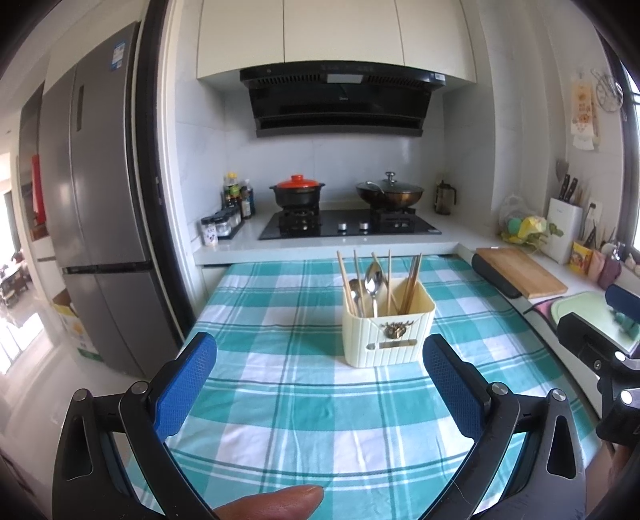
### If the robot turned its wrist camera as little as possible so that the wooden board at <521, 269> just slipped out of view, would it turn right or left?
left

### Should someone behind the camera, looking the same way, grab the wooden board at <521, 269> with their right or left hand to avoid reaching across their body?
right

